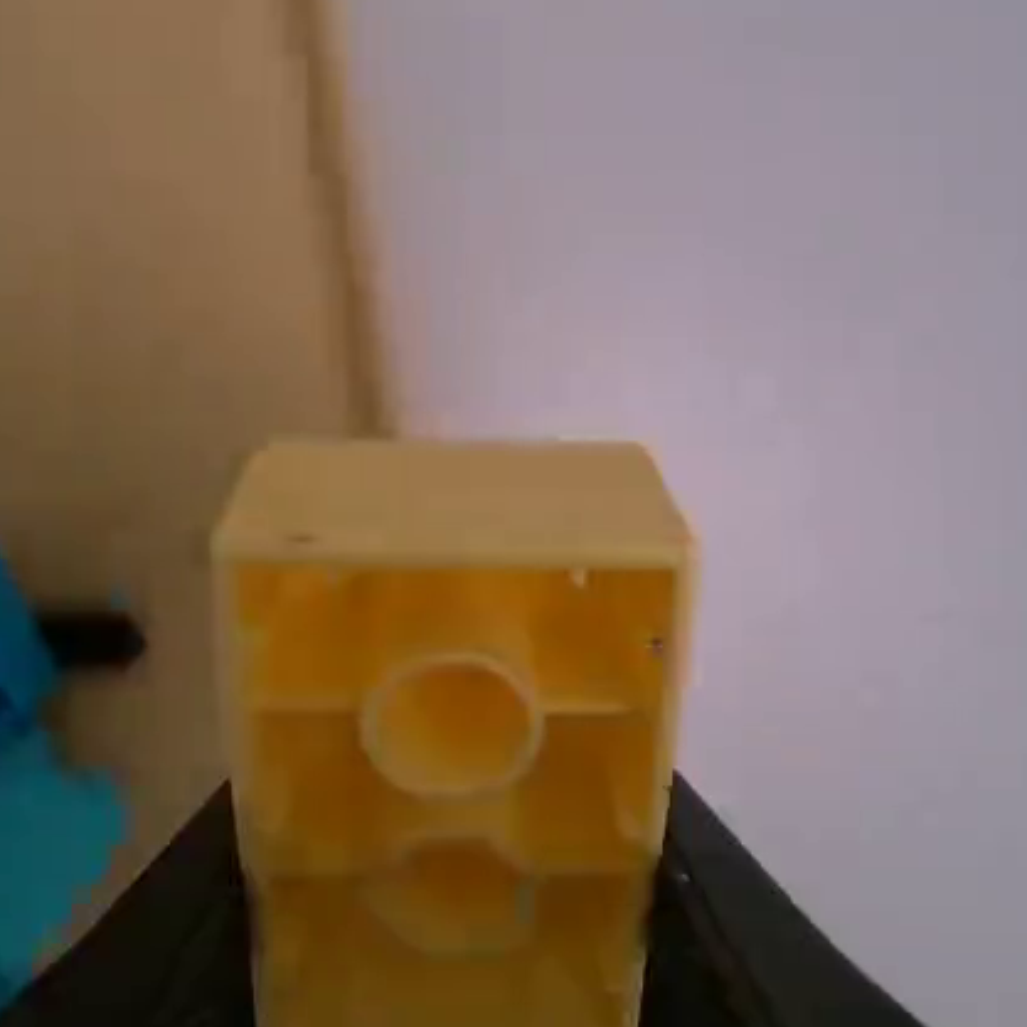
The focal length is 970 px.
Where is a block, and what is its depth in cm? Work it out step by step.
Position in the image: (456, 616)
Edges: (227, 741), (673, 741)
Span in pixels = 673 - 227 = 446 px
Physical span ≈ 3.2 cm
Depth = focal length * physical span / span in pixels = 970 * 3.2 / 446 = 7.0 cm
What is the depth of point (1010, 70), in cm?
19.3
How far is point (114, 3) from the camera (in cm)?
17.3
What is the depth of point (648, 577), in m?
0.065
